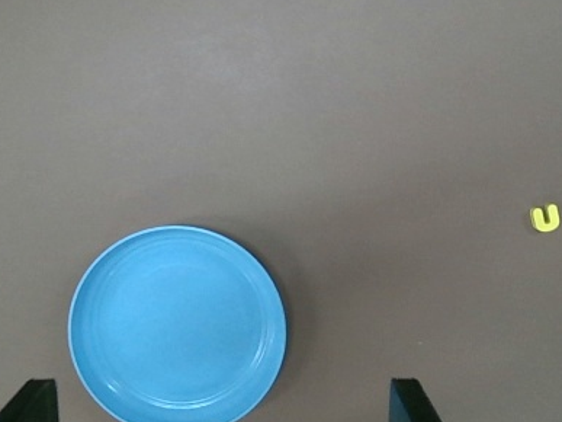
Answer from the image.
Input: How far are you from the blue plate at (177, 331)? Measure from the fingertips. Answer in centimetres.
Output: 38.0
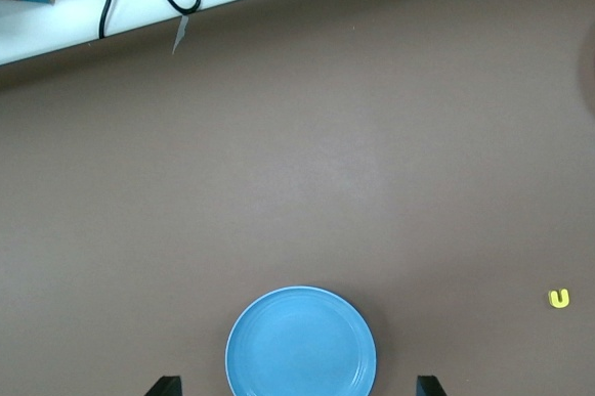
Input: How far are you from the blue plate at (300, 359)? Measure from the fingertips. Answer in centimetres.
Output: 38.9
